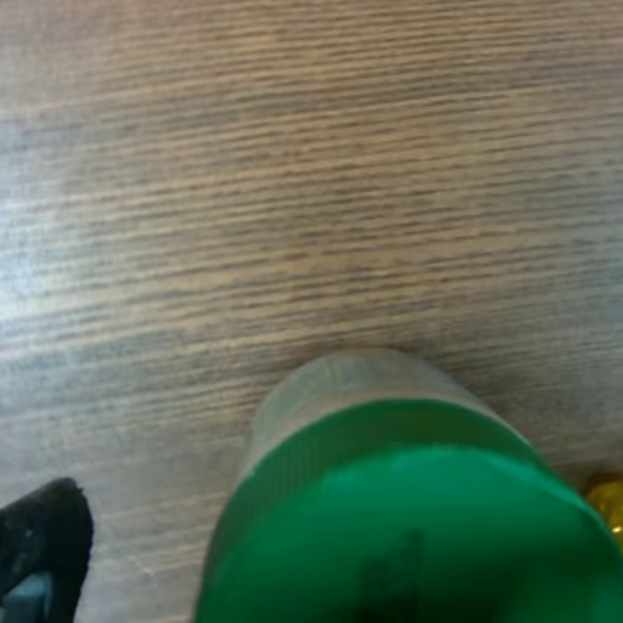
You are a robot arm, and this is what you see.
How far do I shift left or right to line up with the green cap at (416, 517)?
right by 0.5 cm
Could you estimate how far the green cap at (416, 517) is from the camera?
7.5 cm
